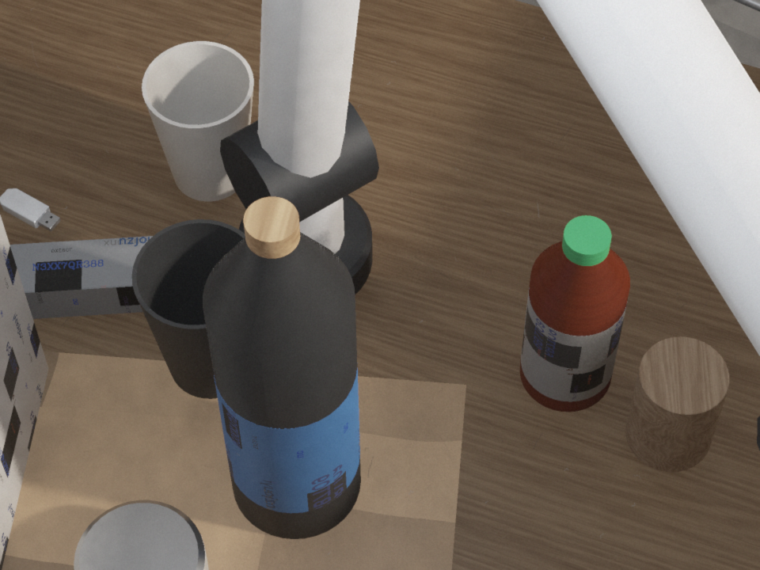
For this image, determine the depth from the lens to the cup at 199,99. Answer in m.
1.36 meters
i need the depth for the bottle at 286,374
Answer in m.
1.03 meters
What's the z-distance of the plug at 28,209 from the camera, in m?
1.35 meters
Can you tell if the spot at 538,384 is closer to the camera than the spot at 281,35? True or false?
False
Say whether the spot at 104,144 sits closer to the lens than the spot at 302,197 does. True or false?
False
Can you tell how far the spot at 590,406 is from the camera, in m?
1.27 meters
